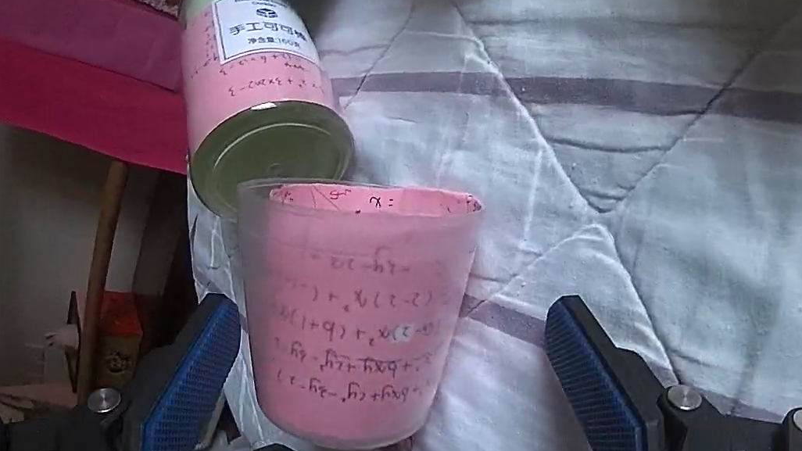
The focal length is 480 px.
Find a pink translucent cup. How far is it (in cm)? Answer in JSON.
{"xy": [353, 275], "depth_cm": 10.6}
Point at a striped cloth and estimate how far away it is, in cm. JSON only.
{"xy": [766, 155], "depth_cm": 8.4}
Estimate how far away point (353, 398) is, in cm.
11.1
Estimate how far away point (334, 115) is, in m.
0.175
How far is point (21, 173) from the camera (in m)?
1.123
